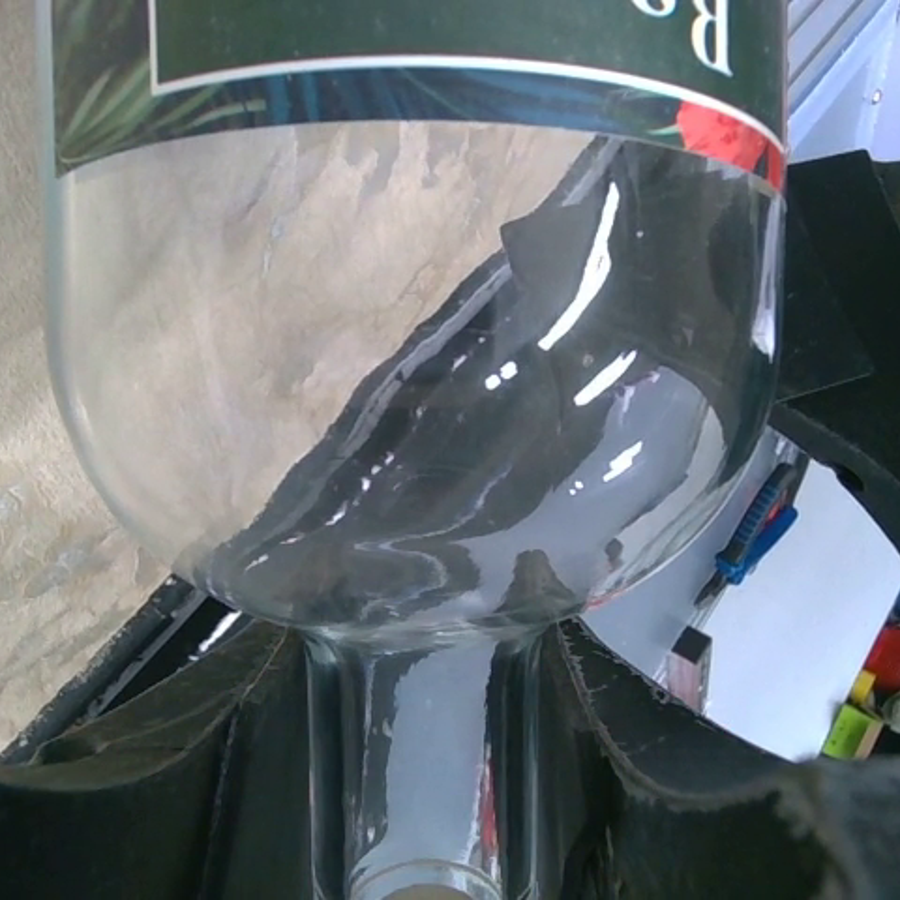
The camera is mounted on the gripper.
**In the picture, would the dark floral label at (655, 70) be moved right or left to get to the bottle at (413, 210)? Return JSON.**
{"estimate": "left"}

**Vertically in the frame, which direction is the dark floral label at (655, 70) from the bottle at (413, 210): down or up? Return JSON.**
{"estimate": "up"}

